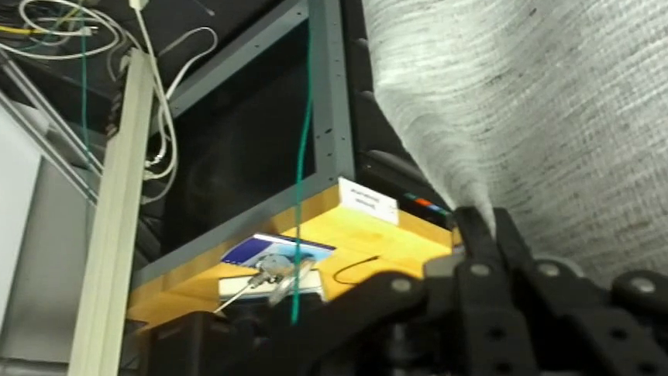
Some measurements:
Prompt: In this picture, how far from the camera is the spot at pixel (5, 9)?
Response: 1625 mm

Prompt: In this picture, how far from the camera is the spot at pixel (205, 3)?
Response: 1633 mm

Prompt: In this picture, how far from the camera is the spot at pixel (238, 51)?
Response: 1500 mm

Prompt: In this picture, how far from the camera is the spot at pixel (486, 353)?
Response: 92 mm

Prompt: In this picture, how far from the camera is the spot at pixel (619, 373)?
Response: 86 mm

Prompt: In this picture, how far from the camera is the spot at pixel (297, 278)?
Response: 1137 mm

